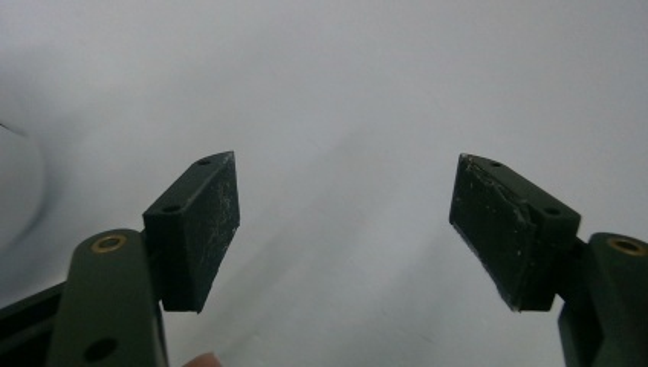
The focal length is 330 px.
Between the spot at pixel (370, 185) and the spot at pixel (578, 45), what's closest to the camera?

The spot at pixel (370, 185)

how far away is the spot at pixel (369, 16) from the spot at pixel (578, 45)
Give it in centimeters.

Approximately 13.7 centimeters

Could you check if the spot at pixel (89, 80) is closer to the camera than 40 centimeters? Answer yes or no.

Yes

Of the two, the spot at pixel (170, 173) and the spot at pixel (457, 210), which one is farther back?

The spot at pixel (170, 173)

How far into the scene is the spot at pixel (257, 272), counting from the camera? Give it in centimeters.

Approximately 14.8 centimeters

